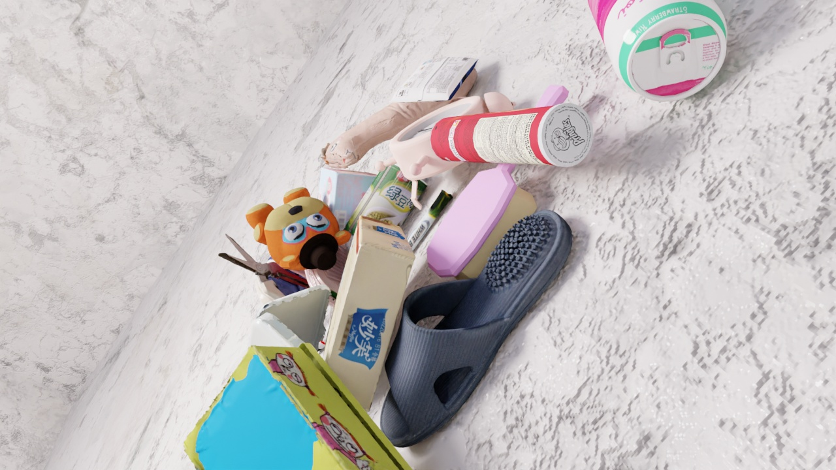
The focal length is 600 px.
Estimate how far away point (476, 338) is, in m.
0.507
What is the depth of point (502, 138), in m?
0.557
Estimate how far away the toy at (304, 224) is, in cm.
81.7
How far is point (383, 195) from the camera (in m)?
0.800
